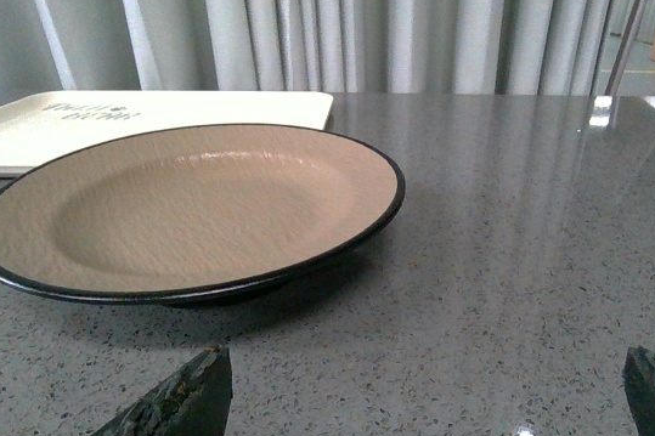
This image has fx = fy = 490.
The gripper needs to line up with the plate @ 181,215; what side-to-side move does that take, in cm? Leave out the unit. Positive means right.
-13.2

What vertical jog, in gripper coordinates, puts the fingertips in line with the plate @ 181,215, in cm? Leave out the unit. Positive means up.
-6.2

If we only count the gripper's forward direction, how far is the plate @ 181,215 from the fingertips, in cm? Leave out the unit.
19.8

